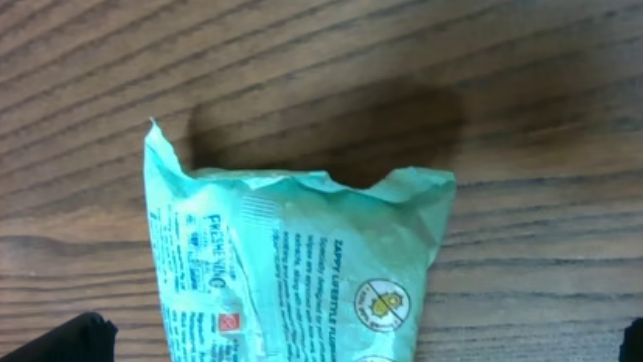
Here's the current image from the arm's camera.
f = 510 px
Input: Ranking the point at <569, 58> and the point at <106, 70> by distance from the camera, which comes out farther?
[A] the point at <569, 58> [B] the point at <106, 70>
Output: [B] the point at <106, 70>
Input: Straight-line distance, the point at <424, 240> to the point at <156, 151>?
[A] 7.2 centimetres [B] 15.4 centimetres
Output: [A] 7.2 centimetres
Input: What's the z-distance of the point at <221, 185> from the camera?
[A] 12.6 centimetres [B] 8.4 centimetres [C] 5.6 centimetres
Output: [A] 12.6 centimetres
